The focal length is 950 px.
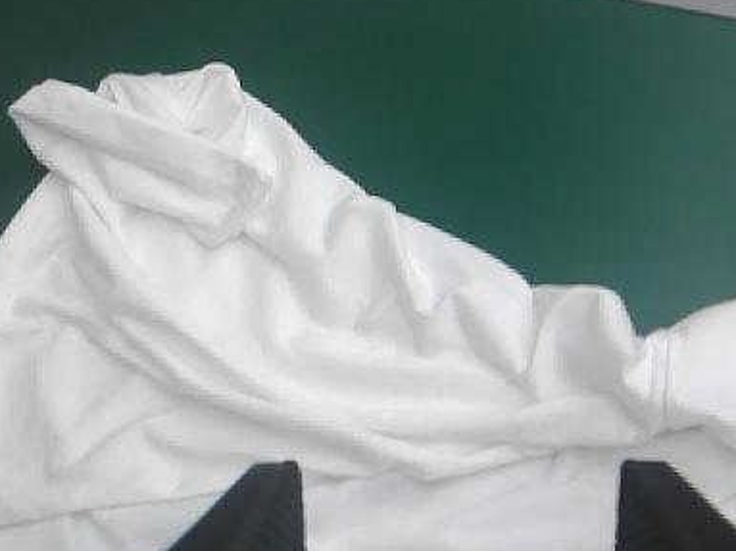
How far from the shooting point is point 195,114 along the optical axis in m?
0.65

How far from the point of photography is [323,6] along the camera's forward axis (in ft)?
2.33

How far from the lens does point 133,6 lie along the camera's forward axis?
0.75 meters

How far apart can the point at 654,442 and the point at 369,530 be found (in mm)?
149

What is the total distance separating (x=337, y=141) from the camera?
0.63 meters

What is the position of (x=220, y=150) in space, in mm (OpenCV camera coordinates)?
(-93, -79, 612)

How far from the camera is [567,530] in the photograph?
0.45 metres

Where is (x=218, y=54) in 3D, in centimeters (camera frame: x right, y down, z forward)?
(-10.8, -16.0, 70.2)

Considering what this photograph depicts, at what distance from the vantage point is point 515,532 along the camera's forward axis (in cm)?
45.4

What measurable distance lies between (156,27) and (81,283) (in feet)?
0.77

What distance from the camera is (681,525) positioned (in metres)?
0.10

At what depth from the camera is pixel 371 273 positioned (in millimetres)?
548

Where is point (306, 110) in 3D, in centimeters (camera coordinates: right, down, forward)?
(-4.1, -11.3, 65.3)

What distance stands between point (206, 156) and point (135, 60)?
0.15 metres

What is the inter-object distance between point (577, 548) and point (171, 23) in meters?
0.49

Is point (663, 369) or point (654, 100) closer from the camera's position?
point (663, 369)

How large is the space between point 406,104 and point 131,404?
26.1cm

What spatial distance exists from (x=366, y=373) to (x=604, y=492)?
0.462 feet

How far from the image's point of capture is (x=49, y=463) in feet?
1.76

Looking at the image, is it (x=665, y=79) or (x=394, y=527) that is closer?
(x=394, y=527)
